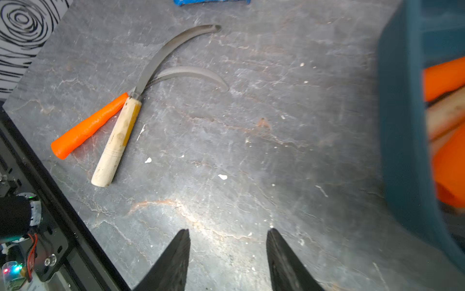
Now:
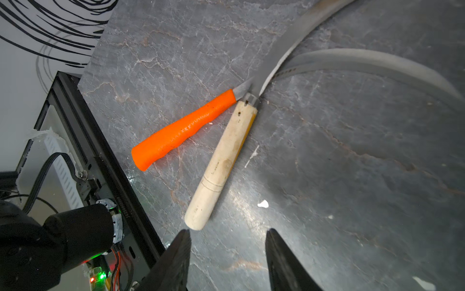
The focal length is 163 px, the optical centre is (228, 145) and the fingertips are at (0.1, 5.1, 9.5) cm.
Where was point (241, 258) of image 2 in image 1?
[136, 202]
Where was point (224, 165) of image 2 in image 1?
[118, 137]
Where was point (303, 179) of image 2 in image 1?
[168, 138]
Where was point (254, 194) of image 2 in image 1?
[143, 156]
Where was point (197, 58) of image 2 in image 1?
[106, 76]
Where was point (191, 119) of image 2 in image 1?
[99, 114]
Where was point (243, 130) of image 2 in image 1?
[129, 113]
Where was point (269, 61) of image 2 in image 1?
[145, 73]
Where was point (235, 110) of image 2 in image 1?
[125, 102]
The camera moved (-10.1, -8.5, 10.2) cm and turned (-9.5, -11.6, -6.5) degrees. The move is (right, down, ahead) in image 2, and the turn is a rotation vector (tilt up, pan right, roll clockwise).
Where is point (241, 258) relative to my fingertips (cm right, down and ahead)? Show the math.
Same point in image 1: (136, 202)
Lens distortion: small
Corrected for the turn = (136, 202) rotated by (9.5, 11.6, 6.5) degrees = (174, 162)
Shift in y = 162 - 258 = -96 px
Pixels from centre = 162 - 145 = 17 px
Depth = (focal length × move down - pixels from centre × move ahead) / shift = (163 × (-8.5) - 17 × 10.2) / (-96) = (-1385.5 - 173.4) / (-96) = -1558.9 / (-96) = 16.2 cm
Right of the camera ≈ 1.3 cm
Down from the camera ≈ 10.5 cm
From the fingertips = (right, down, depth) - fingertips = (1.3, 10.5, 16.2) - (0.1, 5.1, 9.5) = (1.2, 5.4, 6.7) cm
Would the fingertips close on that exact spot? no
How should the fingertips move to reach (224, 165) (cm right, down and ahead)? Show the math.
Same point in image 1: (118, 137)
Lens distortion: small
Corrected for the turn = (118, 137) rotated by (9.5, 11.6, 6.5) degrees = (161, 102)
Shift in x = 161 - 224 = -63 px
Pixels from centre = 161 - 228 = -67 px
Depth = (focal length × move right - pixels from centre × move ahead) / shift = (163 × (-10.1) - (-67) × 10.2) / (-63) = (-1646.3 - (-683.4)) / (-63) = -962.9 / (-63) = 15.3 cm
Right of the camera = (x - centre x) × depth / focal length = (224 - 228) × 15.3 / 163 = -0.4 cm
Down from the camera = (y - centre y) × depth / focal length = (165 - 145) × 15.3 / 163 = 1.9 cm
From the fingertips = (right, down, depth) - fingertips = (-0.4, 1.9, 15.3) - (0.1, 5.1, 9.5) = (-0.5, -3.2, 5.8) cm
Would the fingertips close on that exact spot? no
